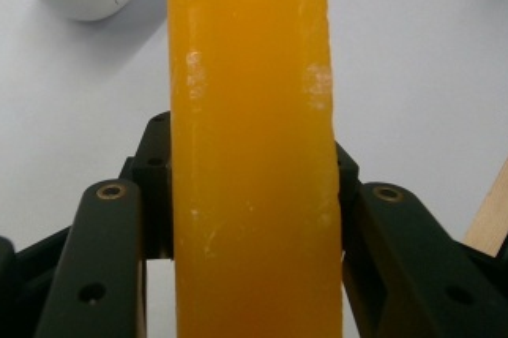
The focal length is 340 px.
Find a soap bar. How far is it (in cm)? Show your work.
Position in the image: (257, 214)
Edge pixels: (173, 150), (334, 146)
Size in pixels = √((334 - 173)² + (150 - 146)²) = 161 px
Real size ≈ 3.5 cm
Depth = focal length × real size / size in pixels = 340 × 3.5 / 161 = 7.4 cm
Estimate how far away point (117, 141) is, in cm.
23.1
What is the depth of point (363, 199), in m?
0.07
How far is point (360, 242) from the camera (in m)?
0.07
